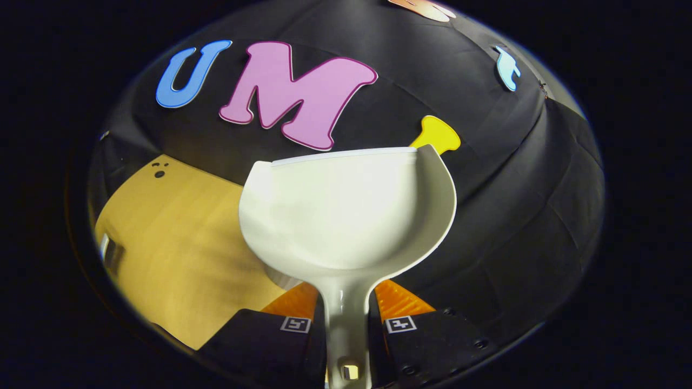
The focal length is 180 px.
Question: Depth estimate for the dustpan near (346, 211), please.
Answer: 16.2 centimeters

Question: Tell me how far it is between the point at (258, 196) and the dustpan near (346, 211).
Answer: 9.2 centimeters

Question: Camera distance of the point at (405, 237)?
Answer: 14.8 centimeters

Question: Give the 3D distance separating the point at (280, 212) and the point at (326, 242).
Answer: 5.8 centimeters

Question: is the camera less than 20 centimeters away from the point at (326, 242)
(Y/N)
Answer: Y

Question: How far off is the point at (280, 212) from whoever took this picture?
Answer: 16.7 centimeters

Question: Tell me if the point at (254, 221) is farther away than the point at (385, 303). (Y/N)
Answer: Y

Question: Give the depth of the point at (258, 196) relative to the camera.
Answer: 16.1 centimeters

